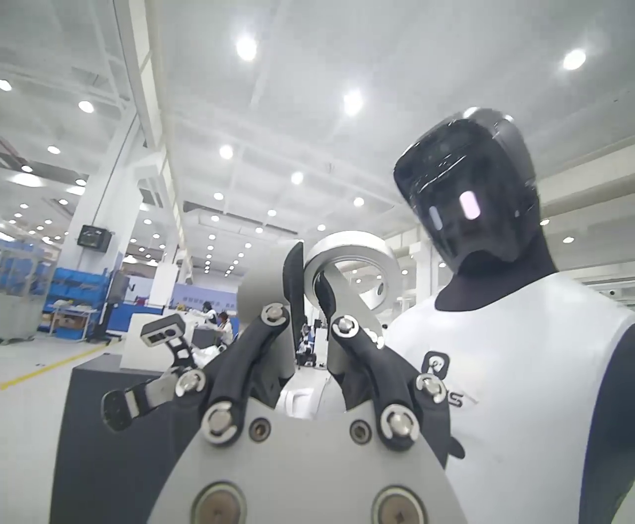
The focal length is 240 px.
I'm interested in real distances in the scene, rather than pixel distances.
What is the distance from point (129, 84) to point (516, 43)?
7.01m

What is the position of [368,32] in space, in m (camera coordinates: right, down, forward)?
(0.940, -3.680, 3.519)

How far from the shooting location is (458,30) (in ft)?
10.75

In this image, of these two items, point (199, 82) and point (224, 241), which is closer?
point (199, 82)

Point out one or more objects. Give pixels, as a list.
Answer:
- large silver ring (357, 252)

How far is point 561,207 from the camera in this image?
4963 millimetres

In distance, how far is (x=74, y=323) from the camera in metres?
5.07

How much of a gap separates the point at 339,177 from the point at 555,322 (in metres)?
6.44

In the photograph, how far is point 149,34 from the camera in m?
3.84

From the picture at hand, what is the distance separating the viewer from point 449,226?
341 millimetres

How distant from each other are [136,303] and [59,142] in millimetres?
4435

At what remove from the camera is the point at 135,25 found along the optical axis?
3.38 meters

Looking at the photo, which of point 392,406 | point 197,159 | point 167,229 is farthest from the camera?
point 167,229

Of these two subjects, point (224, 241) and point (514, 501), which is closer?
point (514, 501)

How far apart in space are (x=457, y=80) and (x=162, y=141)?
6460 millimetres

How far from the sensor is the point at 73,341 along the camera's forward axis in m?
4.91

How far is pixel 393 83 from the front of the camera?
13.455 ft

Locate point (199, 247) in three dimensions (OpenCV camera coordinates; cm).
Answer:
(-387.3, -61.8, 827.9)
